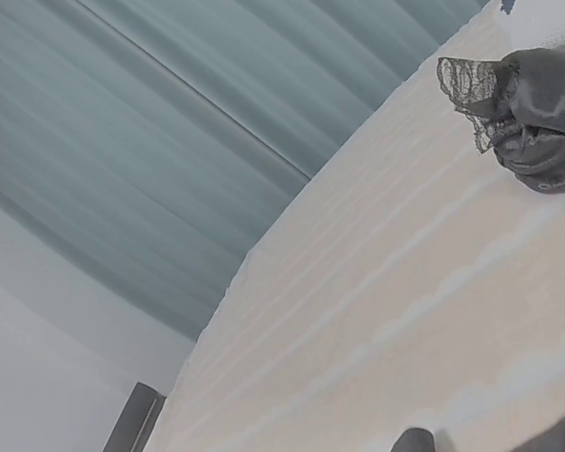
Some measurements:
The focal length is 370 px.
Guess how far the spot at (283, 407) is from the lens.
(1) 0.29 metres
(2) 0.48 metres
(1)
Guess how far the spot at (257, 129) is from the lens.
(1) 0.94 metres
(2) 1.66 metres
(2)
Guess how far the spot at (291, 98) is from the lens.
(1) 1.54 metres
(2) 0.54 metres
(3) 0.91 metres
(1)
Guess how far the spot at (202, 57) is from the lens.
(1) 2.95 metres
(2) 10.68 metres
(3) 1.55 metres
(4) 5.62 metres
(3)
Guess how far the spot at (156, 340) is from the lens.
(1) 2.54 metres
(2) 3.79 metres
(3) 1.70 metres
(1)
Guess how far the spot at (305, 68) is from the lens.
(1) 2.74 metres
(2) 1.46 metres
(2)
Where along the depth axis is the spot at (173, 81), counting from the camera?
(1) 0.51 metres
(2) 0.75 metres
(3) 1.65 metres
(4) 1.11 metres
(3)
